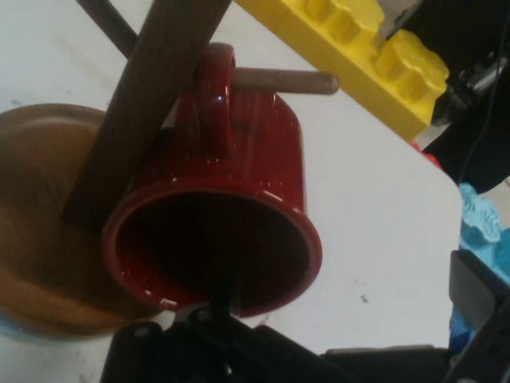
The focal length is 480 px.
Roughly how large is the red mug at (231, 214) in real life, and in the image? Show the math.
Actual size ≈ 11.6 cm
Opposite edges: (176, 310), (291, 111)
Size in the image = √((291 − 176)² + (310 − 111)²) = 230 px
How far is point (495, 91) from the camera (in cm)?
90.8
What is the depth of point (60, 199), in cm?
27.4
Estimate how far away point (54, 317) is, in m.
0.240
